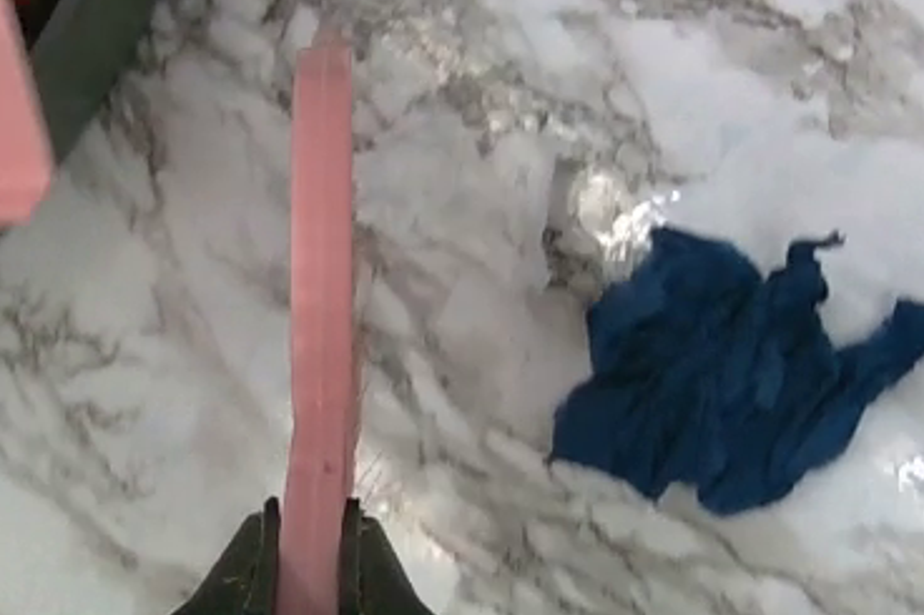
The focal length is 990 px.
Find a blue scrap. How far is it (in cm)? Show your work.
Pixel: (721, 390)
Edge pixels: (760, 505), (770, 277)
Apparent size = √((770 - 760)² + (505 - 277)²) = 228 px
Actual size ≈ 6.8 cm
Depth = focal length · actual size / apparent size = 990 · 6.8 / 228 = 29.5 cm
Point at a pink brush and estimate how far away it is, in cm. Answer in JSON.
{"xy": [327, 74], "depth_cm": 17.4}
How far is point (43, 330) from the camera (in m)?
0.408
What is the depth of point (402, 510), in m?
0.350
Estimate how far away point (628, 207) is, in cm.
31.7
